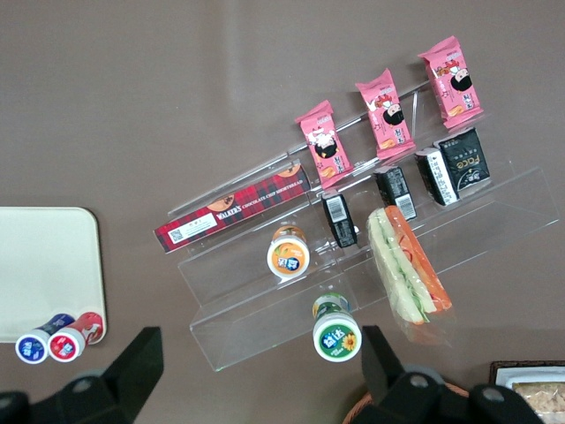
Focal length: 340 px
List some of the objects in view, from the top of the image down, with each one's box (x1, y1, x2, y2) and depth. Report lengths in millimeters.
pink snack package: [418, 36, 483, 129], 491 mm
pink snack package: [356, 69, 415, 160], 511 mm
clear acrylic display rack: [169, 83, 559, 371], 635 mm
pink snack package: [295, 100, 352, 189], 512 mm
small black box: [415, 148, 459, 206], 440 mm
red plaid cookie box: [154, 165, 310, 253], 488 mm
small black box: [374, 166, 417, 220], 447 mm
small black box: [322, 190, 358, 248], 456 mm
wrapped sandwich: [367, 206, 453, 343], 371 mm
white plastic tray: [0, 208, 107, 343], 633 mm
white bottle orange label: [267, 225, 309, 277], 438 mm

